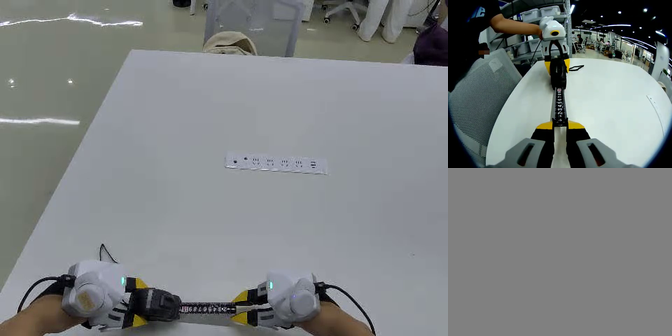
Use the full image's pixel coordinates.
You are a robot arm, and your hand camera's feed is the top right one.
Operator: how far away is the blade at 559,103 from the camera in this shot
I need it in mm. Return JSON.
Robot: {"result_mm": 152}
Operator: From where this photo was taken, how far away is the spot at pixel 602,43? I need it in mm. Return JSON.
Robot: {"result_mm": 3753}
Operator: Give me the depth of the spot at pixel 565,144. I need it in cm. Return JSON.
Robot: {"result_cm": 10.5}
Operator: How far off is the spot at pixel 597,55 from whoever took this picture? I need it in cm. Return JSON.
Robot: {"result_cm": 372.5}
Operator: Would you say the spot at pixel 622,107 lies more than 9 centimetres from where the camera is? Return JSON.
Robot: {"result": true}
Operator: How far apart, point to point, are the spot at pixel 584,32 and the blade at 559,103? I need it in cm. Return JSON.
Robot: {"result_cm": 663.1}
